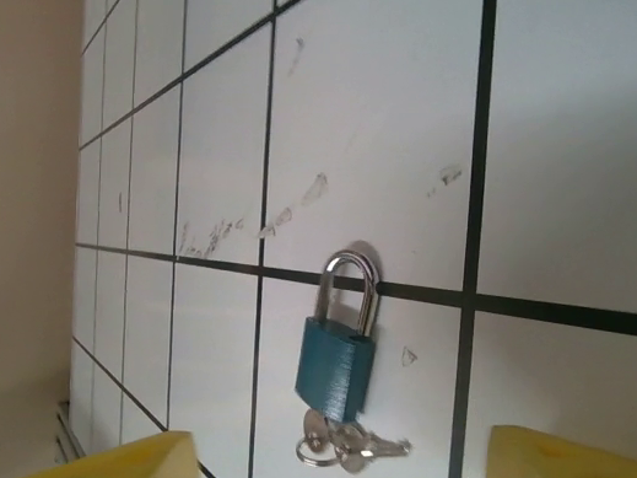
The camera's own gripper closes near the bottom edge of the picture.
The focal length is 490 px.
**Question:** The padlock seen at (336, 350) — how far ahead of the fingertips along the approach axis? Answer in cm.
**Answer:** ~4.6 centimetres.

